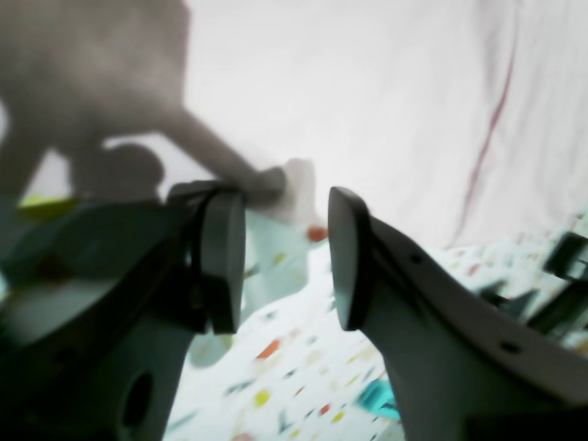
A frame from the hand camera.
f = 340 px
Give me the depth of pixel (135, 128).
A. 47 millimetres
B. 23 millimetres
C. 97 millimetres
C.
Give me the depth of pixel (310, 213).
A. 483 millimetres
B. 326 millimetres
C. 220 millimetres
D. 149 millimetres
D.
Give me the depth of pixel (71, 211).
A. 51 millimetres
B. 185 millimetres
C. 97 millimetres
C.
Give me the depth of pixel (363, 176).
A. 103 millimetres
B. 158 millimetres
B.
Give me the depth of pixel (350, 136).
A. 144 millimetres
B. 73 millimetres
A.
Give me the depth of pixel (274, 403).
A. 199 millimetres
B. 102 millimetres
A.
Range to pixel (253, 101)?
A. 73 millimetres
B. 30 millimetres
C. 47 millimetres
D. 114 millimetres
D.
